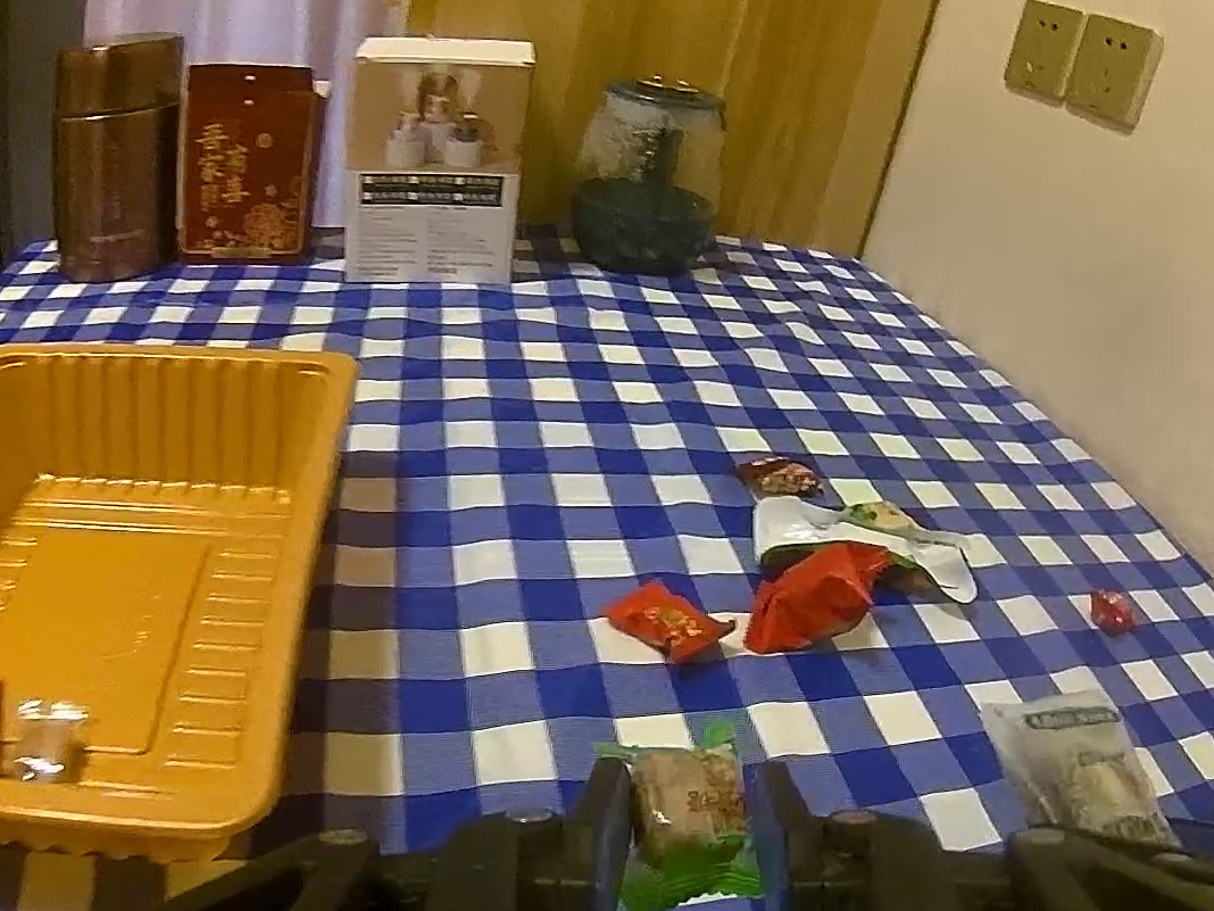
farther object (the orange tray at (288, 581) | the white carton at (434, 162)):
white carton
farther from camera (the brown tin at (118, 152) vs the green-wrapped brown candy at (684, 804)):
brown tin
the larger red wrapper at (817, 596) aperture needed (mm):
39
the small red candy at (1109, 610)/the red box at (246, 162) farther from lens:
red box
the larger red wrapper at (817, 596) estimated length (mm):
75
